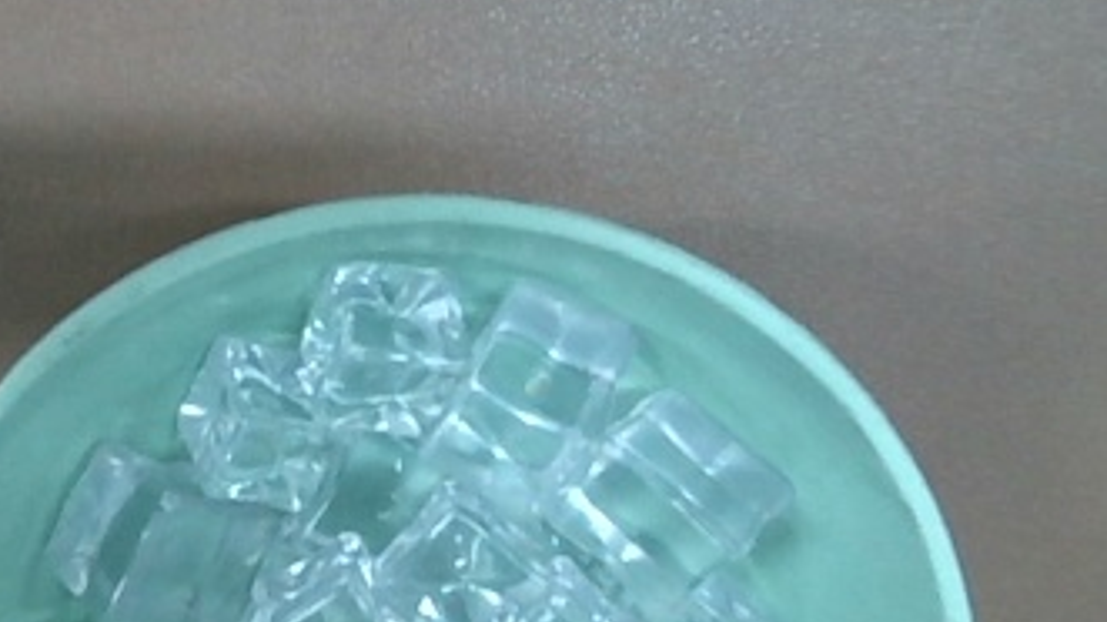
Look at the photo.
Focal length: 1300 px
Query: Grasp planning: width of the ice at (667, 496) in centimeters? Just the number.
Result: 2.4
Query: What's the distance to the ice at (667, 496) from the camera position in centimeters? Just the number.
Result: 17.6
